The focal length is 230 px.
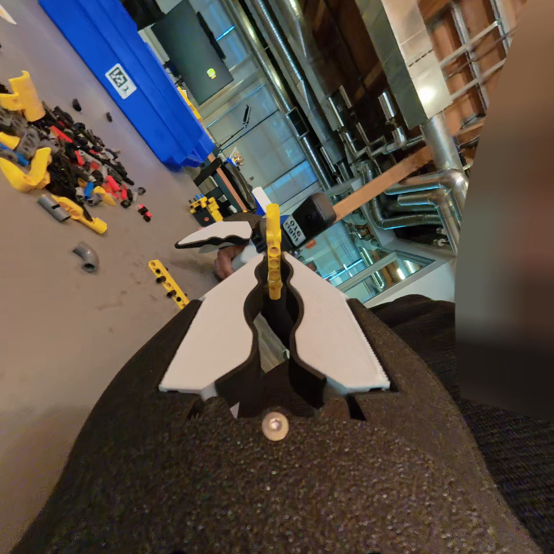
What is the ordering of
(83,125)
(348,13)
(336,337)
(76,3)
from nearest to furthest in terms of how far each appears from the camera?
(336,337) < (83,125) < (76,3) < (348,13)

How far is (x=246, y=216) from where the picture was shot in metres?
0.308

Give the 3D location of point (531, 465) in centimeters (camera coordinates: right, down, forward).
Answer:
(17.4, 12.9, 16.0)

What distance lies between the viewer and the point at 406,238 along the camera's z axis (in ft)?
13.727

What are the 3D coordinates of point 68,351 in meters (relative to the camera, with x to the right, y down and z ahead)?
(-0.103, 0.036, 0.114)

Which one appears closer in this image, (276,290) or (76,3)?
(276,290)

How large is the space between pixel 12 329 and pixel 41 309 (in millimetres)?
17

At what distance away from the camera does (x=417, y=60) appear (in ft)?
6.825

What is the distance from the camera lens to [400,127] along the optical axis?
2627 millimetres

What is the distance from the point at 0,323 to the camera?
0.319ft

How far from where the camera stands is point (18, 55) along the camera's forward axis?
0.223 m

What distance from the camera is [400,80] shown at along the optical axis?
7.327 feet

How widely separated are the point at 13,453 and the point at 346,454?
0.370ft

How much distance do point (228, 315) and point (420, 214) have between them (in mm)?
3938

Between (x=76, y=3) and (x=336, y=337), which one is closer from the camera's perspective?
(x=336, y=337)

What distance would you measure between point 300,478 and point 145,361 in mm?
52

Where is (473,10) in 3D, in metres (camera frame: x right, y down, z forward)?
(1.807, -2.457, 2.159)

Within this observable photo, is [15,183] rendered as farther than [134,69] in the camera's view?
No

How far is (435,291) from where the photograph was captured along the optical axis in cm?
300.1

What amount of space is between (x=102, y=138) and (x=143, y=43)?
23.1 cm

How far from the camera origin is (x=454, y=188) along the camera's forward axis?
2.217 metres

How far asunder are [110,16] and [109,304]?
49.9 cm

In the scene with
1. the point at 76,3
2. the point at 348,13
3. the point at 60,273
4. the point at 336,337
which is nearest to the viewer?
the point at 336,337
